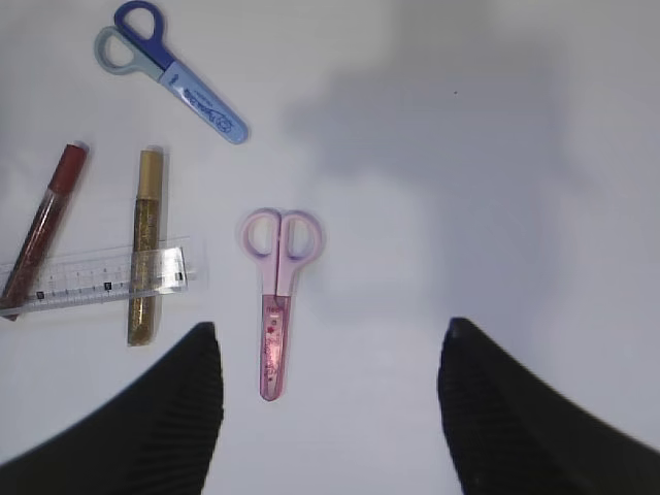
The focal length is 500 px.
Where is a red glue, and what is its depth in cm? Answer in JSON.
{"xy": [46, 221], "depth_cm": 34.7}
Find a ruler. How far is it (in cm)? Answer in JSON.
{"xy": [94, 276], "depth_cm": 34.3}
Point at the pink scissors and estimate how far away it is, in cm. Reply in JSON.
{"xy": [276, 299], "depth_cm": 32.8}
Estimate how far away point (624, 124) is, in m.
0.297
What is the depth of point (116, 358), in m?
0.352
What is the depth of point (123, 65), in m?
0.345
